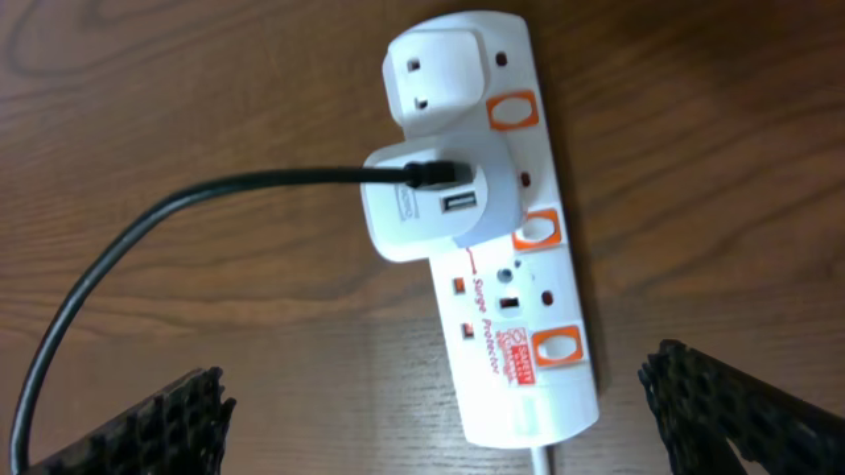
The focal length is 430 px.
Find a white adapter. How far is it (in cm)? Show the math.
Position in the image: (462, 86)
Opposite edges: (381, 252), (563, 217)
Size in pixels = sqrt((563 - 381)^2 + (252 - 217)^2) = 185 px
Physical size: about 8.2 cm
Distance = focal length * physical size / size in pixels = 430 * 8.2 / 185 = 19.1 cm
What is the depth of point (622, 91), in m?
0.196
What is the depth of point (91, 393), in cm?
35.8
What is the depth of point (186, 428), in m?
0.082
